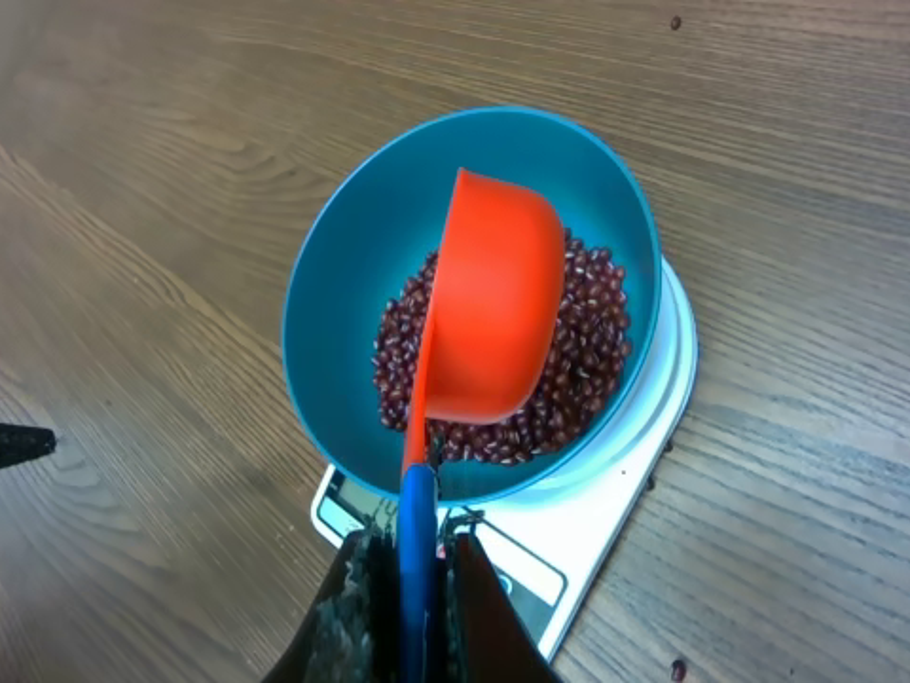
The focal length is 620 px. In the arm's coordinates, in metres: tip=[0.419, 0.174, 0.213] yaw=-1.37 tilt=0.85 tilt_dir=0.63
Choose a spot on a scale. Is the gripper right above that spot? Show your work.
Scale: pixel (548, 528)
Where the gripper would land: (637, 552)
Offset right in the image ≈ -0.036 m
Offset up in the image ≈ 0.010 m
Image right, in the arm's axes = (cos(yaw), sin(yaw)) = (cos(-1.37), sin(-1.37)) = (0.199, -0.980)
Image up, in the arm's axes = (-sin(yaw), cos(yaw)) = (0.980, 0.199)
Move = offset right × image right + offset up × image up = -0.036 × (0.199, -0.980) + 0.010 × (0.980, 0.199) = (0.003, 0.037) m
New position = tip + move = (0.419, 0.174) + (0.003, 0.037) = (0.422, 0.211) m
Distance to move = √(0.003² + 0.037²) = 0.037 m
Lined up (within 0.02 m)? 0.037 ≥ 0.02, so no
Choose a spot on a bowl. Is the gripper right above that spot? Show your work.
Bowl: pixel (516, 143)
Where the gripper would land: (637, 552)
Offset right in the image ≈ -0.023 m
Offset up in the image ≈ 0.170 m
Image right, in the arm's axes = (cos(yaw), sin(yaw)) = (cos(-1.37), sin(-1.37)) = (0.199, -0.980)
Image up, in the arm's axes = (-sin(yaw), cos(yaw)) = (0.980, 0.199)
Move = offset right × image right + offset up × image up = -0.023 × (0.199, -0.980) + 0.170 × (0.980, 0.199) = (0.162, 0.056) m
New position = tip + move = (0.419, 0.174) + (0.162, 0.056) = (0.581, 0.230) m
Distance to move = √(0.162² + 0.056²) = 0.171 m
Lined up (within 0.02 m)? 0.171 ≥ 0.02, so no
